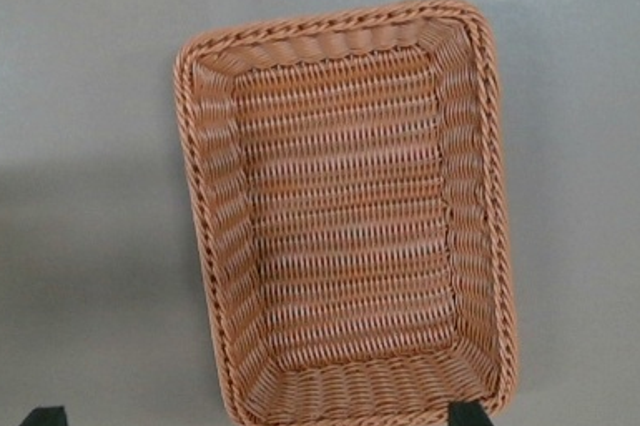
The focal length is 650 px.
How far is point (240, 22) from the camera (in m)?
0.54
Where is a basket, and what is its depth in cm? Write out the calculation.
Position in the image: (343, 210)
Edge pixels: (198, 244), (504, 201)
Apparent size = √((504 - 198)² + (244 - 201)²) = 309 px
Actual size ≈ 24.5 cm
Distance = focal length · actual size / apparent size = 650 · 24.5 / 309 = 51.5 cm
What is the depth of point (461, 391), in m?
0.55
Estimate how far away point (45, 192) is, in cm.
57.9
